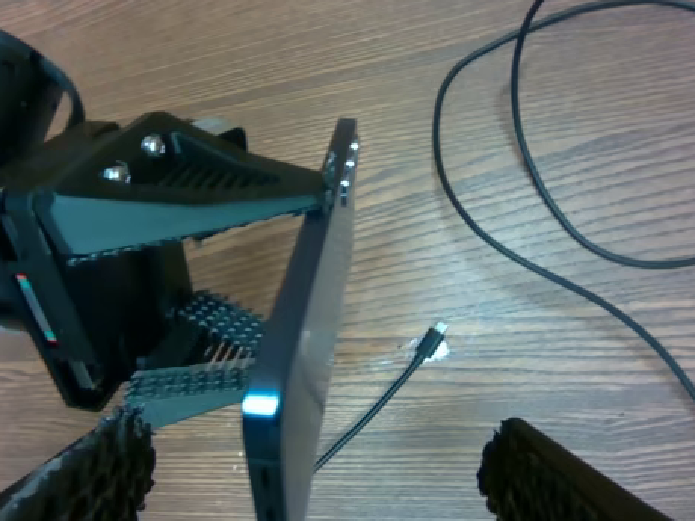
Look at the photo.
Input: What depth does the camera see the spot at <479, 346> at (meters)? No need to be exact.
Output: About 0.34 m.
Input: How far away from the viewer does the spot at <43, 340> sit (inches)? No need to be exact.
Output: About 7 in.
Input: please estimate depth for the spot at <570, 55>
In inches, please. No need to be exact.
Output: About 15 in.
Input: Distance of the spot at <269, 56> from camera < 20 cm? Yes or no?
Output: No.
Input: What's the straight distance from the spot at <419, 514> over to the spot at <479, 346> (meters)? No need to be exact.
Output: About 0.12 m.
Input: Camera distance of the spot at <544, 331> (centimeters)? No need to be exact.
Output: About 33 cm.
